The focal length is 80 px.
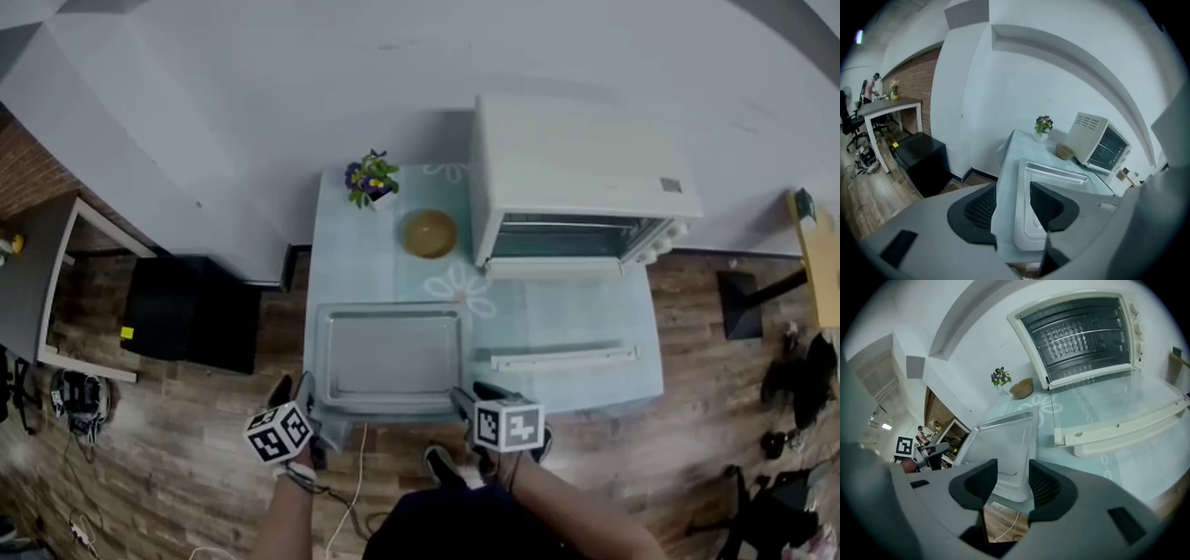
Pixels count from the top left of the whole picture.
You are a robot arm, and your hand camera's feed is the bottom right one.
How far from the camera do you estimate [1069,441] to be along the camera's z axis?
86 mm

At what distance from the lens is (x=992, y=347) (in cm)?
49.6

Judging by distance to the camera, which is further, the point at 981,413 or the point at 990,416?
the point at 981,413

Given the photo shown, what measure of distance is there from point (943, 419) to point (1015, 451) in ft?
8.137

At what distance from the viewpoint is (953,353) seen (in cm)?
55.9

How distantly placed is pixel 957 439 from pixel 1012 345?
2.520 m

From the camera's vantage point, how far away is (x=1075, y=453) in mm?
100

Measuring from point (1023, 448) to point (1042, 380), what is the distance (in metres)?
0.210

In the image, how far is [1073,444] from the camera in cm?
8.1

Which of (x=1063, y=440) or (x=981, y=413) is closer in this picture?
(x=1063, y=440)

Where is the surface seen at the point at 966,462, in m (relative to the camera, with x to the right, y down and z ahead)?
(-0.172, 0.158, 0.255)

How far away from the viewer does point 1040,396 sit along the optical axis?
286 millimetres

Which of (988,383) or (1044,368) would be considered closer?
(1044,368)

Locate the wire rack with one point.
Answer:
(1075, 335)

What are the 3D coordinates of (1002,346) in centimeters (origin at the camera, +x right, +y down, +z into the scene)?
(-8.3, -51.7, 47.9)

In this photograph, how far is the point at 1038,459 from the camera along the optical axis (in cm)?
14.6

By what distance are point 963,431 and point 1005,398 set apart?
1.718 m

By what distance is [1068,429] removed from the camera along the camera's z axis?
0.102 m
